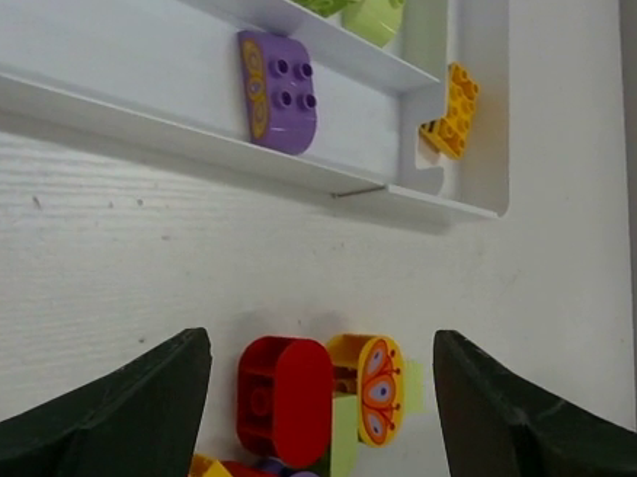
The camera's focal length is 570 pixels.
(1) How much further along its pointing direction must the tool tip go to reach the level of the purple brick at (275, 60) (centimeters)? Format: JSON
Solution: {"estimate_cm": 18.0}
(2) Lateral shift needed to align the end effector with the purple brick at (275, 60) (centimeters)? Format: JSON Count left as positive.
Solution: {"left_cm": 3.1}
